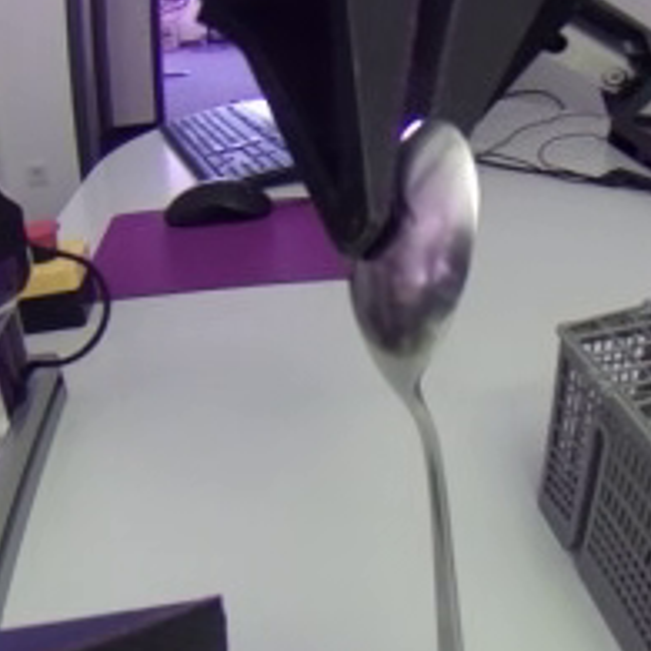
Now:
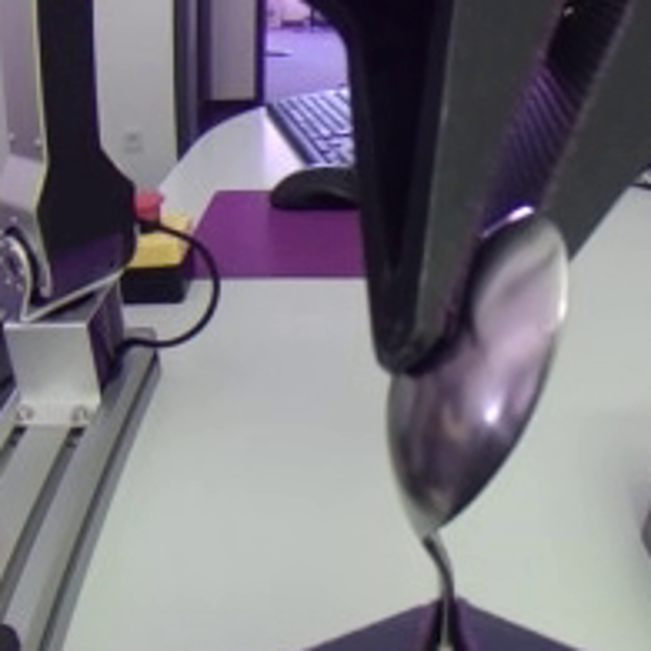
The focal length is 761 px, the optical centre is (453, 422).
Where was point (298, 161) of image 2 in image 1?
[192, 178]
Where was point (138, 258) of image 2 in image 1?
[35, 285]
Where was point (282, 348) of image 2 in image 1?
[182, 356]
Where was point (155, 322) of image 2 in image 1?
[56, 346]
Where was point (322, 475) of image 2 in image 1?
[225, 476]
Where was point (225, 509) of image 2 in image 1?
[135, 517]
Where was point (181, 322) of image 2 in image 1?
[80, 340]
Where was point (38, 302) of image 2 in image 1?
out of view
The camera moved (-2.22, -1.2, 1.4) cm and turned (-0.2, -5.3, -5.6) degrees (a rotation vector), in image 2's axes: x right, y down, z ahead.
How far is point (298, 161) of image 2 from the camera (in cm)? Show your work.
Same point in image 1: (192, 178)
Lens distortion: too large to triangulate
Estimated depth ~ 98.0 cm
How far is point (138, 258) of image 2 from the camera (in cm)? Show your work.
Same point in image 1: (35, 285)
Lens distortion: too large to triangulate
Estimated depth ~ 59.1 cm
